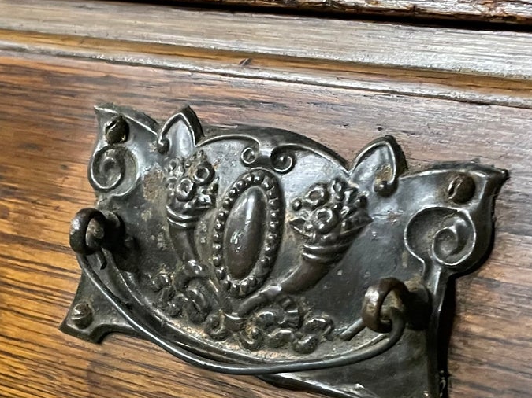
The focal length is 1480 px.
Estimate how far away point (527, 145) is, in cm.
34.2
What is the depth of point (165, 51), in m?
0.39
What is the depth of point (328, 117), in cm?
36.5
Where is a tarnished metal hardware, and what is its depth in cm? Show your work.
Pixel: (283, 260)
Edges: (81, 209), (444, 301)
Apparent span = √((444 - 81)² + (301 - 209)²) = 374 px
True span ≈ 9.2 cm
Depth = focal length · true span / apparent span = 1480 · 9.2 / 374 = 36.4 cm
